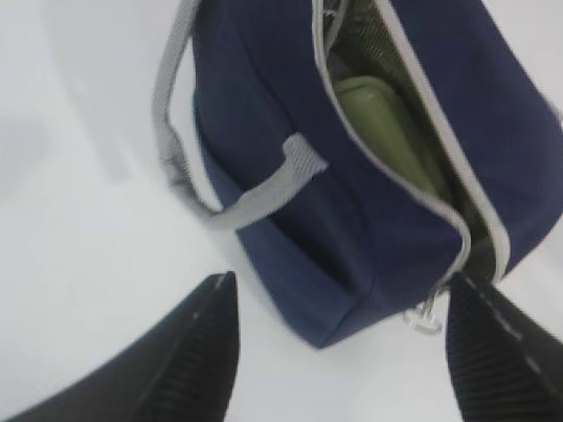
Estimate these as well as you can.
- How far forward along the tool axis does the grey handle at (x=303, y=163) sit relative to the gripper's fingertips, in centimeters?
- 10.5 cm.
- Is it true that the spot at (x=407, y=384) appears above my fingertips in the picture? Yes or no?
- No.
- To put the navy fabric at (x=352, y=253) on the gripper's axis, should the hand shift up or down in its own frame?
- Down.
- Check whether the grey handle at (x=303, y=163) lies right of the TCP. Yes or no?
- No.
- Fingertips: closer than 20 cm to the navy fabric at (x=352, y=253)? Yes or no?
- Yes.
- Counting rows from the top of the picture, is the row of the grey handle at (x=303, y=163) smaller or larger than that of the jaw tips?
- Smaller.
